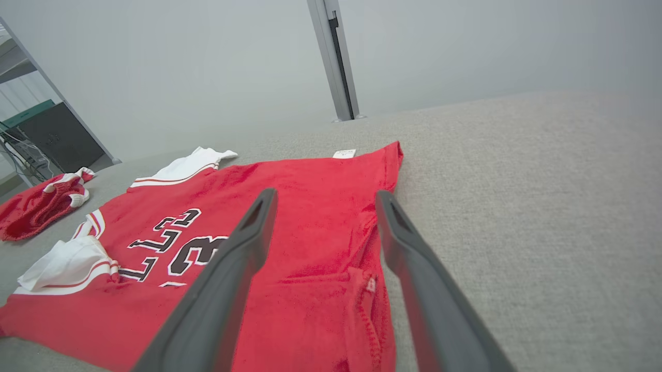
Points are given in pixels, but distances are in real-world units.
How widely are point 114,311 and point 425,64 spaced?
0.688 meters

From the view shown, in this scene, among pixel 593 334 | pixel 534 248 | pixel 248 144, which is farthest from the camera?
pixel 248 144

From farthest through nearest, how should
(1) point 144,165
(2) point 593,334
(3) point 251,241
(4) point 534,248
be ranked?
1. (1) point 144,165
2. (4) point 534,248
3. (2) point 593,334
4. (3) point 251,241

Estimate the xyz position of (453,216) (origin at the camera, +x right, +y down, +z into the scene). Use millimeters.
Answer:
(102, 27, 205)

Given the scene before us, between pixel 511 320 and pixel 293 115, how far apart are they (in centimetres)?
69.5

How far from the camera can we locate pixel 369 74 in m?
0.635

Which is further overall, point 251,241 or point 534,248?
point 534,248

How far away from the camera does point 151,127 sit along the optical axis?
0.888 m

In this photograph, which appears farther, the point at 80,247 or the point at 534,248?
the point at 80,247

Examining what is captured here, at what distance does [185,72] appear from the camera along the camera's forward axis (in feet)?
2.380

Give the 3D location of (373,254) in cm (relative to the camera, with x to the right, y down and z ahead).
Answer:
(3.2, 5.0, 17.8)

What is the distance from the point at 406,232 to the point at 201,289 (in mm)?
63

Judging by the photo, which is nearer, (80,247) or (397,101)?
(80,247)

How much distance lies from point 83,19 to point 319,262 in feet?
3.293

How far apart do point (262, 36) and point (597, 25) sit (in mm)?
727

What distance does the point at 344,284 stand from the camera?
15.4 cm

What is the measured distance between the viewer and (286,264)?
0.634 ft

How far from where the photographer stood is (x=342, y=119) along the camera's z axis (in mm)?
722

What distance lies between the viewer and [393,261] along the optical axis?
0.085 m

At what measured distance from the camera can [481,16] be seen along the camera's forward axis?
1.685 feet

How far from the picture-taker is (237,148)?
0.436 metres

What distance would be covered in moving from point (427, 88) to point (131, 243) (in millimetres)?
659

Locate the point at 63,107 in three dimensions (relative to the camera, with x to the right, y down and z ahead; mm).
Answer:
(-1842, -531, 1672)
